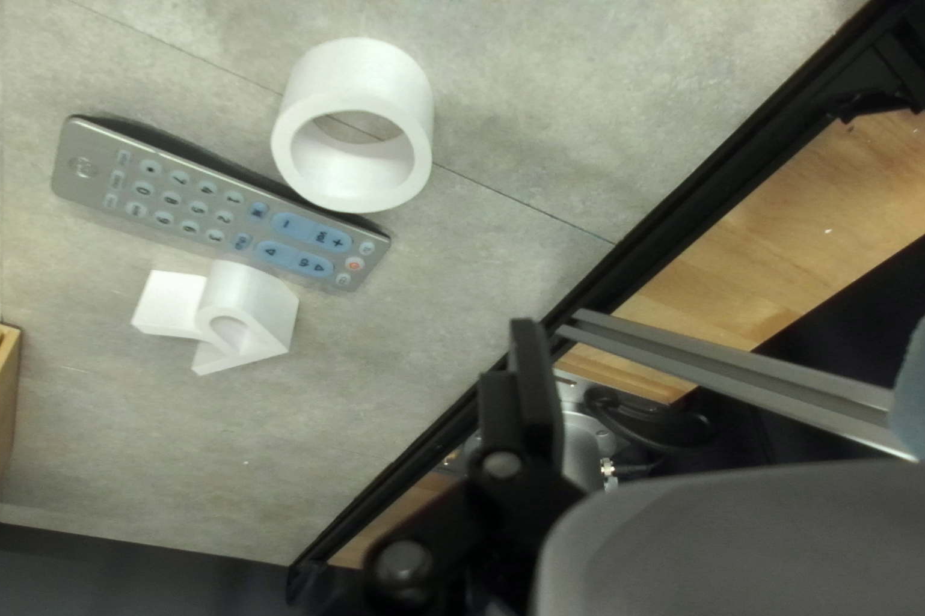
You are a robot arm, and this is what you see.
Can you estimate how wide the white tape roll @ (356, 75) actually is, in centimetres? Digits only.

6.2

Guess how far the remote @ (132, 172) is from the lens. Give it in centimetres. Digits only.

28.9

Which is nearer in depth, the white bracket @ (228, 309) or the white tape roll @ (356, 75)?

white tape roll

